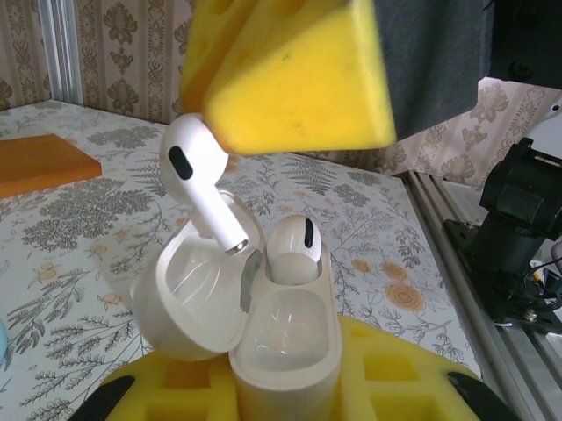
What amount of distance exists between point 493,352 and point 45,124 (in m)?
0.690

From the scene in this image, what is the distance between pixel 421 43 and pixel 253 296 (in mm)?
61

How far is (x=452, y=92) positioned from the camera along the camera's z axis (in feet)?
0.254

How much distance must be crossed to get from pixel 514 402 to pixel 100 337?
1.029 feet

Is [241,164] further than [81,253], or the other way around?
[241,164]

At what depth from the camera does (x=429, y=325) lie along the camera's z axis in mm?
316

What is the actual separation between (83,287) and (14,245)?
3.54 inches

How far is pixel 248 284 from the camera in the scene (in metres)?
0.077

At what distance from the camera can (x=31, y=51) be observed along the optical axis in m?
0.624

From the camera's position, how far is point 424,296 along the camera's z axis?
0.352 metres

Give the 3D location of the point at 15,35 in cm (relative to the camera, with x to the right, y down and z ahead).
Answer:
(-46.5, -30.4, 58.8)

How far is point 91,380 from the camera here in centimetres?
21.5

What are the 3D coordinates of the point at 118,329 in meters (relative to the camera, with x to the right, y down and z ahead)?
(-0.122, 0.088, 0.251)

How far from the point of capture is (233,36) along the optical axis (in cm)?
7.3

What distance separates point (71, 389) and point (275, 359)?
0.212 metres

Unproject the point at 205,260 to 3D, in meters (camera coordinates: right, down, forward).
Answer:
(-0.016, 0.010, 0.069)

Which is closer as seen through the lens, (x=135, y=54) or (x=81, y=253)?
(x=81, y=253)

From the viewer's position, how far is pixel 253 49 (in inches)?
2.52

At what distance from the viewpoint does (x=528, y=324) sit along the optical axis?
0.332m

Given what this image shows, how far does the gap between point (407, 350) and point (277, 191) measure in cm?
43.6

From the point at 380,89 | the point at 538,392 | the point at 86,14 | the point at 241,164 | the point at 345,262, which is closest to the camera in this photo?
the point at 380,89

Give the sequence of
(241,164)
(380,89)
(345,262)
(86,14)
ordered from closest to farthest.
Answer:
(380,89) → (345,262) → (241,164) → (86,14)

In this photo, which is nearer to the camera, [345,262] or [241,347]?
[241,347]
